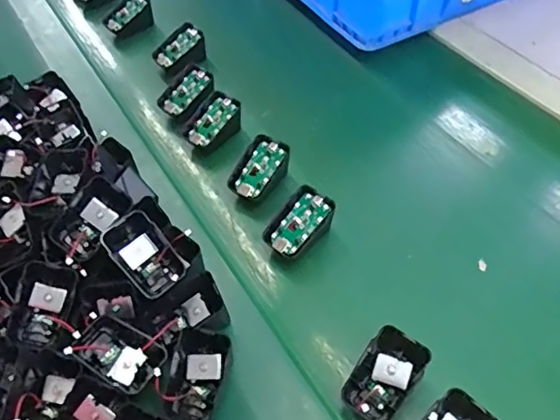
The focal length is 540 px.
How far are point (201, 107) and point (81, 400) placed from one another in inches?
13.51

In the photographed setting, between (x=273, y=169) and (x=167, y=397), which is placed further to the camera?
(x=273, y=169)

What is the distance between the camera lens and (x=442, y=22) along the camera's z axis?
2.382 feet

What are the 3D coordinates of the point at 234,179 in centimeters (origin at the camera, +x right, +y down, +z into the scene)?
(-4.8, -3.2, 55.2)

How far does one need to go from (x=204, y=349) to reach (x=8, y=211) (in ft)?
0.729

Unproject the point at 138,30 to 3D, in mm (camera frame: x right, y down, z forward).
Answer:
(-204, -258, 772)

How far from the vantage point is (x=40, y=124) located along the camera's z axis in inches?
22.14

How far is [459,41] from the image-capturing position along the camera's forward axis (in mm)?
713

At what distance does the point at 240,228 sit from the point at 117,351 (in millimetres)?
170

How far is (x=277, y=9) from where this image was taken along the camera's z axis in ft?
2.858

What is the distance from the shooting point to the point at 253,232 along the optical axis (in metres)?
0.534

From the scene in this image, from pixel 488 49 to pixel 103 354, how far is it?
1.936 ft

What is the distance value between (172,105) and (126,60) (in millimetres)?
166

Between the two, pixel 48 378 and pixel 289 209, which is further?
pixel 289 209

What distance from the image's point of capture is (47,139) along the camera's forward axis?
0.559 metres

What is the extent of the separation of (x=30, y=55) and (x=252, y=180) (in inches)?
21.36

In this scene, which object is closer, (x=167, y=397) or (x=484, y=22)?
(x=167, y=397)

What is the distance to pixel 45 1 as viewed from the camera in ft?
2.724

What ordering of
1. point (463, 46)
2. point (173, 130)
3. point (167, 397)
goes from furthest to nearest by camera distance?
point (463, 46), point (173, 130), point (167, 397)

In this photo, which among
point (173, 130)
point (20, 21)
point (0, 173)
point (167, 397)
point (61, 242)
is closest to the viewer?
point (167, 397)

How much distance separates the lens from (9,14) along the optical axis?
81.7cm

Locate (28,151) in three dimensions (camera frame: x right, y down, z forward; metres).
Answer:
(-0.232, -0.053, 0.493)

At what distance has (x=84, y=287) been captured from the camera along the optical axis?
441 millimetres
